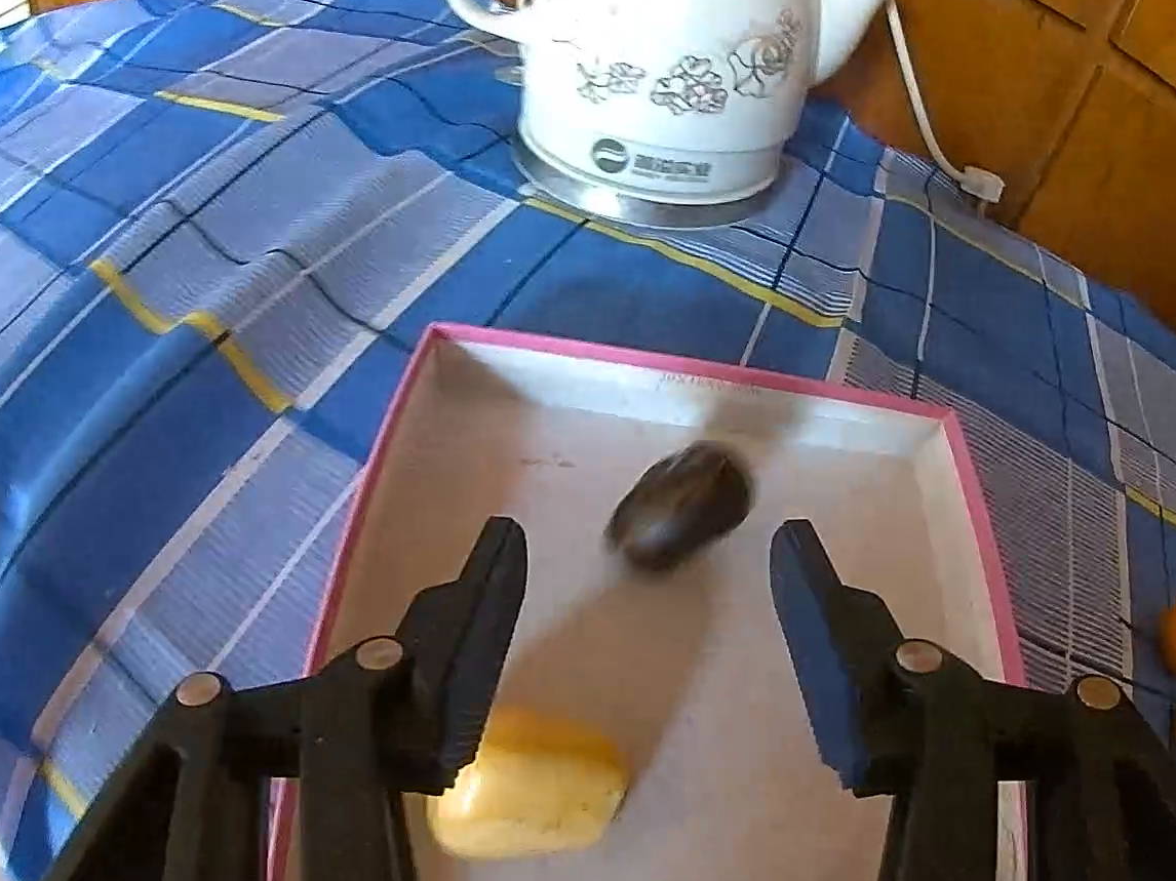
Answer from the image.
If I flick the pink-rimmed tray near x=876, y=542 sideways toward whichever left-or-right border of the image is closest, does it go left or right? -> Right
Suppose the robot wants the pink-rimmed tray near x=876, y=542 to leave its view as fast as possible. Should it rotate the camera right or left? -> Left
